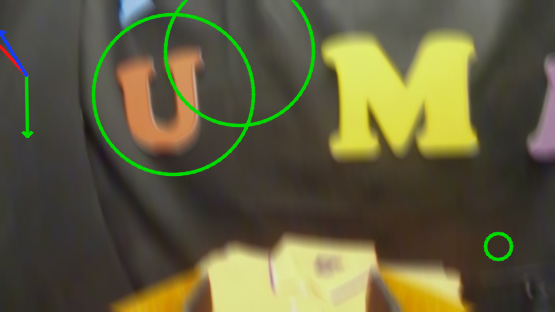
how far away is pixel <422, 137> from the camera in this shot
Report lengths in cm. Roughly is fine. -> Depth: 67 cm.
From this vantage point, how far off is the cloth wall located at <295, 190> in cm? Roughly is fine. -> Estimated at 81 cm.
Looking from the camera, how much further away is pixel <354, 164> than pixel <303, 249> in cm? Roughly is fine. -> Just about 26 cm.
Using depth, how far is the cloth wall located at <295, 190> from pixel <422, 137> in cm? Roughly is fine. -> Approximately 36 cm.
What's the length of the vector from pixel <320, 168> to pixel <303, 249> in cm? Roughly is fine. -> 33 cm or so.
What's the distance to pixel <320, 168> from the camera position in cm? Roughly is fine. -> Depth: 77 cm.
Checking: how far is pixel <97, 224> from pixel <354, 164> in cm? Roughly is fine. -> roughly 86 cm
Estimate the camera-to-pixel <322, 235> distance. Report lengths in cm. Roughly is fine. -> Depth: 84 cm.
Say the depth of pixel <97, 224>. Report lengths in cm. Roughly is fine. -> Roughly 91 cm.
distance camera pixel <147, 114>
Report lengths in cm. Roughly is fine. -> Maybe 88 cm.
